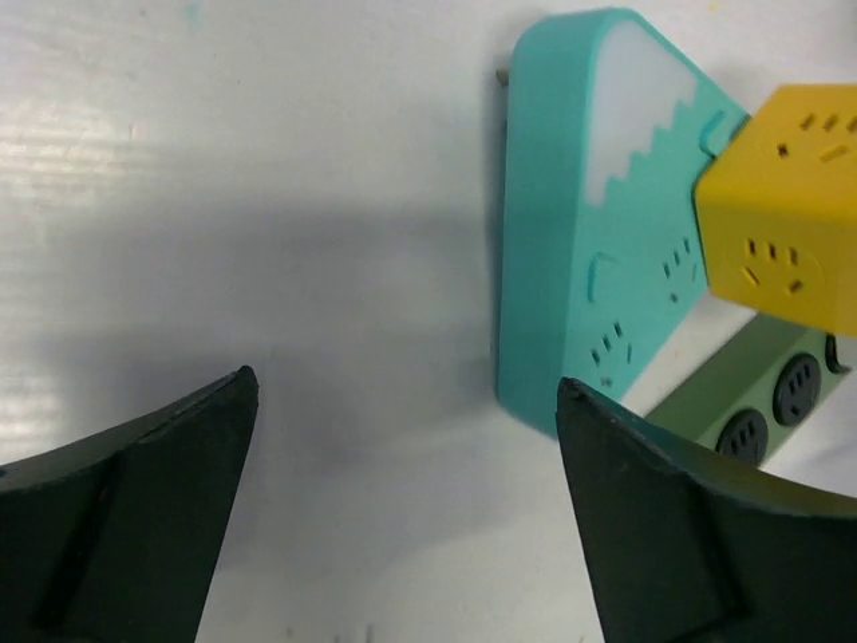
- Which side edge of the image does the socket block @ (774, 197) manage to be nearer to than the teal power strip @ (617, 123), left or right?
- right
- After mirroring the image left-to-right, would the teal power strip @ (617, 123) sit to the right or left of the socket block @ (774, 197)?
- right
